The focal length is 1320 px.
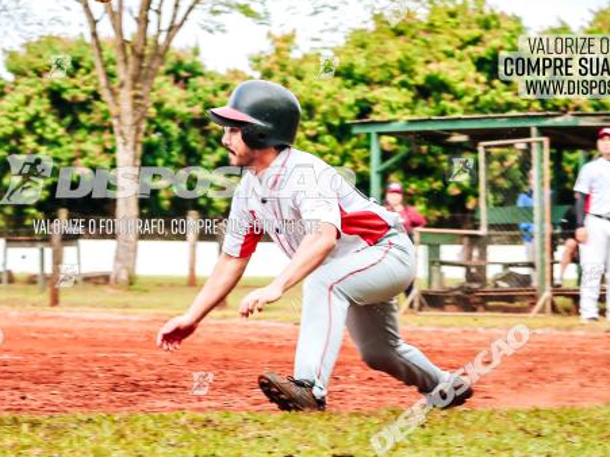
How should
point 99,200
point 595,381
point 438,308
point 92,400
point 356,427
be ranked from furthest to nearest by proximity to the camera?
1. point 99,200
2. point 438,308
3. point 595,381
4. point 92,400
5. point 356,427

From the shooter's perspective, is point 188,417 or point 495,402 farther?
point 495,402

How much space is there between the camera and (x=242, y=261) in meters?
7.07

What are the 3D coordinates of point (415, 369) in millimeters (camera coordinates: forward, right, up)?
(7546, 620, -795)

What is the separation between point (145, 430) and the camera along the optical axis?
6.54 metres

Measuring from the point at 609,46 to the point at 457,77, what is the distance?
3816mm

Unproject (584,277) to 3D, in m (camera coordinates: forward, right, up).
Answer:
(16.27, 3.35, -0.59)

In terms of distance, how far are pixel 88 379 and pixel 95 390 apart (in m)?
0.69

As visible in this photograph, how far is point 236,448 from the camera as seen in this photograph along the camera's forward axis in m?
6.04

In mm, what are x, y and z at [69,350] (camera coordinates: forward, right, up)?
(11907, -2132, -1113)

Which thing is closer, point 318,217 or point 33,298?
point 318,217

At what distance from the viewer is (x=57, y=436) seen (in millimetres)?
6323

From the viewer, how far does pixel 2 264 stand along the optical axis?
30.0 meters

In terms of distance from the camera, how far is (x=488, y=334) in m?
14.7

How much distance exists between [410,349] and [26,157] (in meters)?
29.5

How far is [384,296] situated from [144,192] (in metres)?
26.8

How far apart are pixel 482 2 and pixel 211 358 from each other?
2247cm

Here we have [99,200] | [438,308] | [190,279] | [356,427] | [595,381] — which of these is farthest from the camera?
[99,200]

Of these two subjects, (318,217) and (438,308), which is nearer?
(318,217)

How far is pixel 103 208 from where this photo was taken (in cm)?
3764

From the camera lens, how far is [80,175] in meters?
35.3

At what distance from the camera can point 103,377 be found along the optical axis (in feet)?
31.2

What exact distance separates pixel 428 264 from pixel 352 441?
49.4 ft
